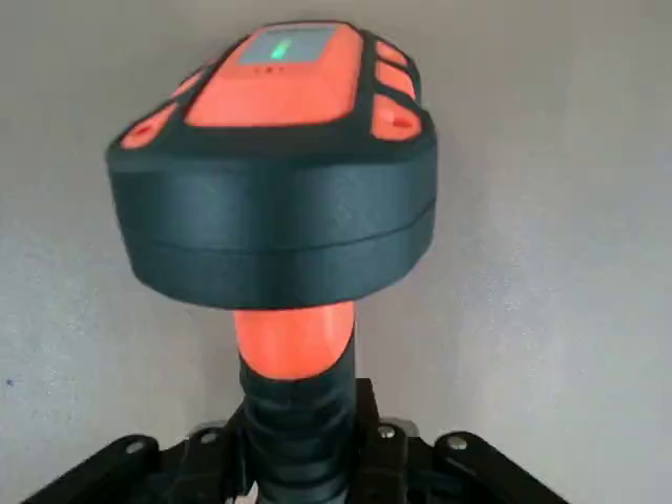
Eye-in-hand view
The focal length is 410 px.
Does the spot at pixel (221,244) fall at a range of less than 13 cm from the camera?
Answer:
Yes.
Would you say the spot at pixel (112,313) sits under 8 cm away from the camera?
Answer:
No.
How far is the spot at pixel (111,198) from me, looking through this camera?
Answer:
16.3 cm.
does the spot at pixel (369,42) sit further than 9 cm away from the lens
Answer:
Yes.
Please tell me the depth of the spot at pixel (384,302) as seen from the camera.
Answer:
17.3 cm.
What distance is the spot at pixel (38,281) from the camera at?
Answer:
17.2 cm.
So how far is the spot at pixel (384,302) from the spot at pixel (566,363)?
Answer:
8.6 cm.
